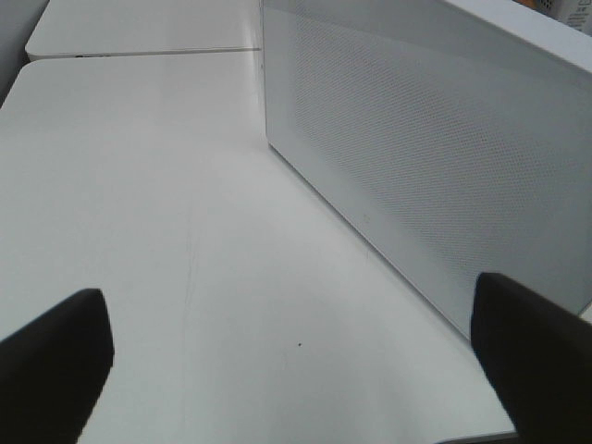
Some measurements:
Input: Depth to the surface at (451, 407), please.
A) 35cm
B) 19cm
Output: A
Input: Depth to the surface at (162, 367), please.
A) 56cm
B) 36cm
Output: B
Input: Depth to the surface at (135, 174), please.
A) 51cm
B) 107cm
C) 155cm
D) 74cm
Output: A
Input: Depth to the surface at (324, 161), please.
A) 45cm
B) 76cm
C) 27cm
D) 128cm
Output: A
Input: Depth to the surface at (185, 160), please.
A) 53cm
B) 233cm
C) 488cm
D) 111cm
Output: A
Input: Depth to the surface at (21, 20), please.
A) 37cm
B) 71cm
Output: B
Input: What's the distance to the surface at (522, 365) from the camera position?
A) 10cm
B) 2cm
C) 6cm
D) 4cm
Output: A
